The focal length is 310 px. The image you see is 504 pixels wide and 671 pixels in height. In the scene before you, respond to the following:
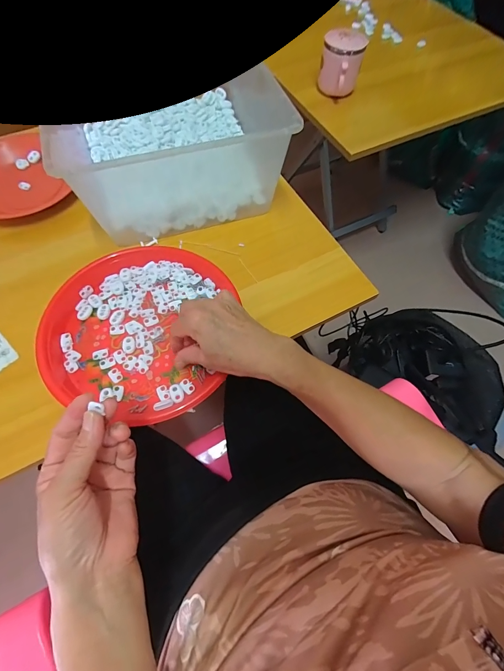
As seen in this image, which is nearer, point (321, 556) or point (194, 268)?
point (321, 556)

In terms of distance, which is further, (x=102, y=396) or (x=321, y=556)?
(x=102, y=396)

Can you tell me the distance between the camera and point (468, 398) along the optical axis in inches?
20.62

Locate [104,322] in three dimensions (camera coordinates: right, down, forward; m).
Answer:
(-0.188, -0.017, 0.401)

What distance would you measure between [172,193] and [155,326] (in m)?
0.220

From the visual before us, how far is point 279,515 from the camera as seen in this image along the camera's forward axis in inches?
12.11

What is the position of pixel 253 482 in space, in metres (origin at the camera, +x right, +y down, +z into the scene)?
(0.003, 0.220, 0.469)

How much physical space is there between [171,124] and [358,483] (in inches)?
23.02

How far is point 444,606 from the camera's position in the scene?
19.5 centimetres

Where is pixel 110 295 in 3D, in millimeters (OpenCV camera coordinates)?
(-189, -54, 418)

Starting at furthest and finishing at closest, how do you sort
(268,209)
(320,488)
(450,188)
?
(450,188) → (268,209) → (320,488)

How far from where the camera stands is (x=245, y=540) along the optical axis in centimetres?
29.7

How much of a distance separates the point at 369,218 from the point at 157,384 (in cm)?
98.1

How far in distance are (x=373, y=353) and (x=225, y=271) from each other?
325 millimetres

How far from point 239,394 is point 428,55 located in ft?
3.683

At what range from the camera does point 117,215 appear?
46.3cm

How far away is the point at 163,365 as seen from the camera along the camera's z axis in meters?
0.384

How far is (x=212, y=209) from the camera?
1.582 feet

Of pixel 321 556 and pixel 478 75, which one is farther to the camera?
pixel 478 75

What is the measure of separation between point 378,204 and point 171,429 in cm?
94.6

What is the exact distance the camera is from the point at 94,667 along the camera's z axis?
0.203 metres

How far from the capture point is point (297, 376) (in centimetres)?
30.5

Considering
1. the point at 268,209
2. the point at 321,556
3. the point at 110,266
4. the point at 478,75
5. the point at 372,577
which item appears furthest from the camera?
the point at 478,75
